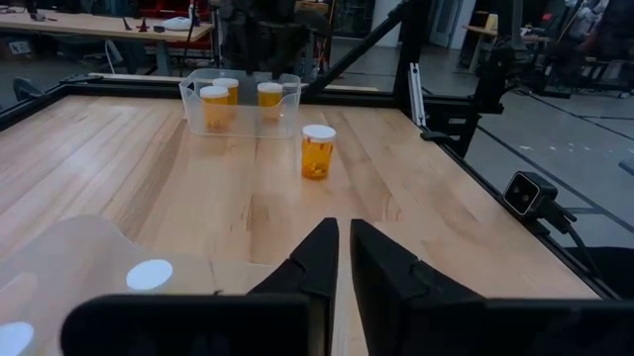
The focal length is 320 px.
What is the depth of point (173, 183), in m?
0.417
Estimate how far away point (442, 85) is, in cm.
307.9
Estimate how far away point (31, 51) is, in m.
3.259
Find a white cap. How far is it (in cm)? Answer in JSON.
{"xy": [320, 133], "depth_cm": 43.1}
